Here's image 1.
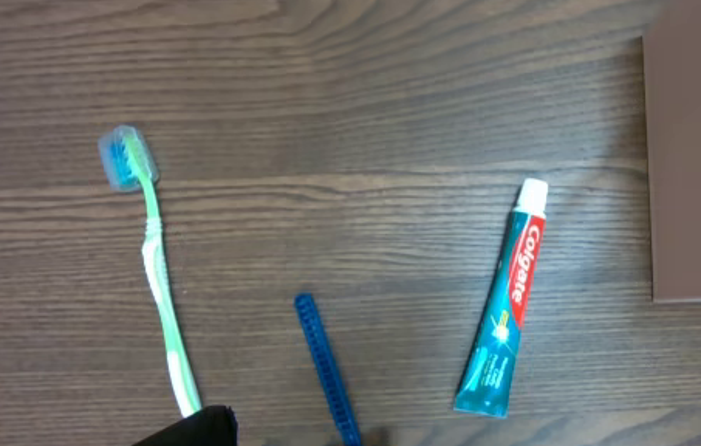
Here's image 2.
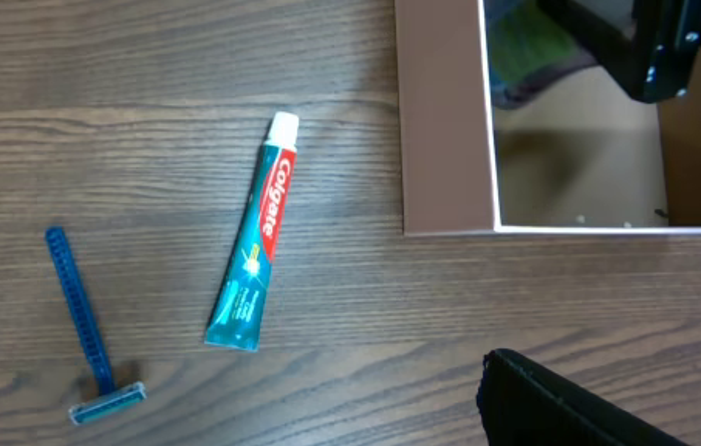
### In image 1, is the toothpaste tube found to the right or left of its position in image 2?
right

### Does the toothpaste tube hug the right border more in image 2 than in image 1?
no

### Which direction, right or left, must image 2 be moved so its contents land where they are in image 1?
right

